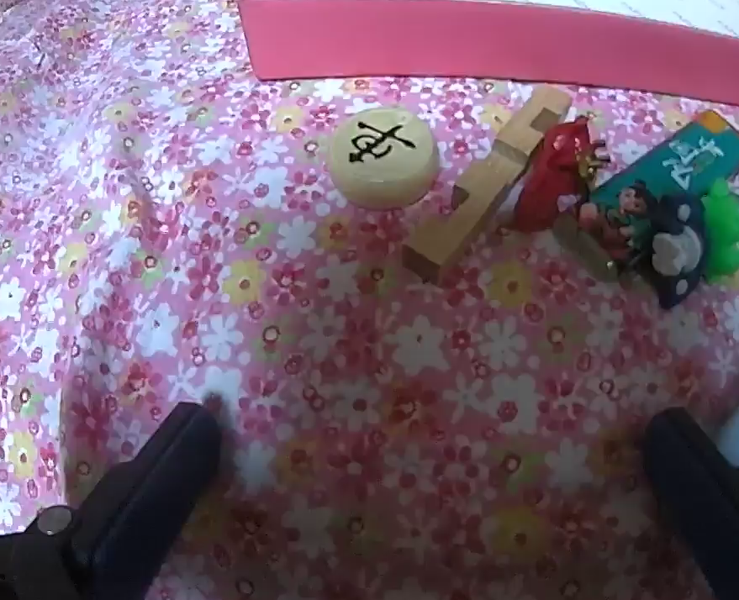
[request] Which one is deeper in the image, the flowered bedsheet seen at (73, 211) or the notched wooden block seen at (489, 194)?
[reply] In this photo, of the notched wooden block seen at (489, 194) and the flowered bedsheet seen at (73, 211), the more distant one is the flowered bedsheet.
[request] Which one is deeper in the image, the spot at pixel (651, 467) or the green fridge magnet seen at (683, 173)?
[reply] In this photo, of the green fridge magnet seen at (683, 173) and the spot at pixel (651, 467), the more distant one is the green fridge magnet seen at (683, 173).
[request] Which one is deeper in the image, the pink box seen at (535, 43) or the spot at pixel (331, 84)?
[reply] In this photo, of the spot at pixel (331, 84) and the pink box seen at (535, 43), the more distant one is the spot at pixel (331, 84).
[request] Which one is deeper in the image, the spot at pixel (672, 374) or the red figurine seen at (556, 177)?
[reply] In this photo, of the red figurine seen at (556, 177) and the spot at pixel (672, 374), the more distant one is the red figurine seen at (556, 177).
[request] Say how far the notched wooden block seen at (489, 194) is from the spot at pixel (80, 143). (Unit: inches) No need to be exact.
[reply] Between the notched wooden block seen at (489, 194) and the spot at pixel (80, 143), the distance is 6 in.
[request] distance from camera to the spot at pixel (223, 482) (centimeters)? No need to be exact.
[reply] The spot at pixel (223, 482) appears at a camera distance of 10 cm.
